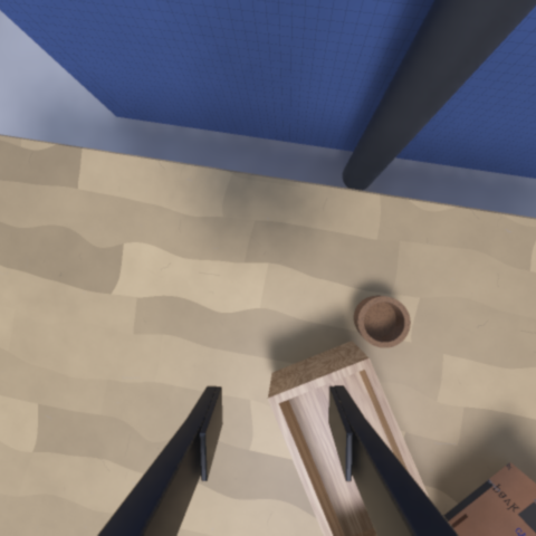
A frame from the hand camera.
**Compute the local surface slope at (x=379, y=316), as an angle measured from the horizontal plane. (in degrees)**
0°

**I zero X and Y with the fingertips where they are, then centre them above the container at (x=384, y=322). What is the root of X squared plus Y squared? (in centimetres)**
7.7 cm

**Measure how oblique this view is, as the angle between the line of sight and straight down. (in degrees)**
4°

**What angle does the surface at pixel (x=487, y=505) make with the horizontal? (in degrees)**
90°

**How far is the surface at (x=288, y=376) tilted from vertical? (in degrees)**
0°

